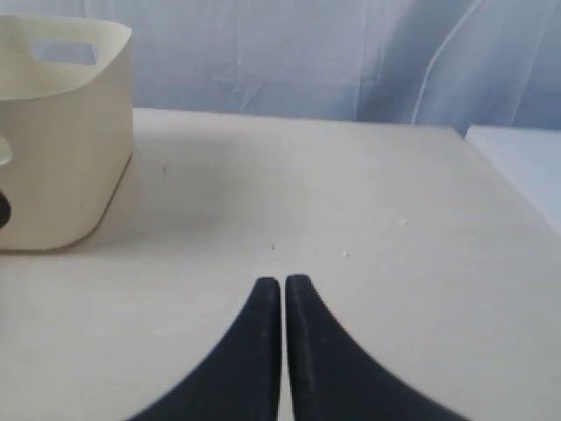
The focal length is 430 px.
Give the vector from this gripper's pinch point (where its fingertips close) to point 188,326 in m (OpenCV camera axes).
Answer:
(-0.075, 0.075, 0.229)

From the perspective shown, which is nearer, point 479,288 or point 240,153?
point 479,288

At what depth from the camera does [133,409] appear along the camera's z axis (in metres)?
0.29

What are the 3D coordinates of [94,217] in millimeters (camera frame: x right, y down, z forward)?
(-183, 25, 429)

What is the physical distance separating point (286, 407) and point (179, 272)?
0.515ft

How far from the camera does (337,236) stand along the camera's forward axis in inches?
18.47

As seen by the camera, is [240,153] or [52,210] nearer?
[52,210]

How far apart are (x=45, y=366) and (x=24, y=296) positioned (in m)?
0.07

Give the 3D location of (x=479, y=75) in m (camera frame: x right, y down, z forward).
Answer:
(0.357, -0.207, 0.779)

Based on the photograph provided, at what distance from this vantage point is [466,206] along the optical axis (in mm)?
552

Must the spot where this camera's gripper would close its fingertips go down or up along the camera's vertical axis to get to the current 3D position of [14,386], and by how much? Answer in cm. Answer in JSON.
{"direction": "down", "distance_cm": 9.7}

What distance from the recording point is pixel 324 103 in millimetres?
792

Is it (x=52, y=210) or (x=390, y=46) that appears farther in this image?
(x=390, y=46)

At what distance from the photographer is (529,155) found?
2.220 feet

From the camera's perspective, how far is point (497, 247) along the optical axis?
0.49 meters

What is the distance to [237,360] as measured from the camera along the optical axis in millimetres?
77

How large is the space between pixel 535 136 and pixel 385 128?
0.846 ft

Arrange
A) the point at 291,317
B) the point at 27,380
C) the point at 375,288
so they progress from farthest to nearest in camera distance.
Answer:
the point at 375,288, the point at 27,380, the point at 291,317

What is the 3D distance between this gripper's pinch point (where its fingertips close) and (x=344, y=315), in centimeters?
27.5

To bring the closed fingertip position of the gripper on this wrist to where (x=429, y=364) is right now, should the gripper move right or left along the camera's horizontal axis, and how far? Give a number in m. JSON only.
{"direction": "right", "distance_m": 0.118}

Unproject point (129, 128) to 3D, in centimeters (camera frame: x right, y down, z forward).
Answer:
(-17.5, -7.4, 50.7)

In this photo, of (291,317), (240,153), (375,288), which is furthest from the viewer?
(240,153)

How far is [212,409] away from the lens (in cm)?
6.2

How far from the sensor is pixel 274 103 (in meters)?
0.79

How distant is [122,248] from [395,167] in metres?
0.38

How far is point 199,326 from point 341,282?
0.457 ft

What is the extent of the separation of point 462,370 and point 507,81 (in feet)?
2.02
